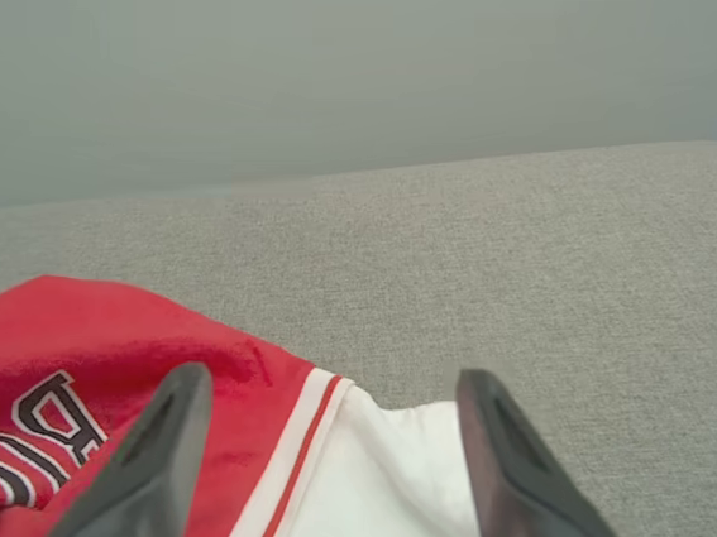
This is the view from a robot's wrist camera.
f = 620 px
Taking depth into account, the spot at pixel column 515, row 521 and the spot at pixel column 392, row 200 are 33 cm apart.
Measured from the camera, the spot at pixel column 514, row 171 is 44 cm away.
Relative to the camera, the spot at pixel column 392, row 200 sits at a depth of 40 cm.
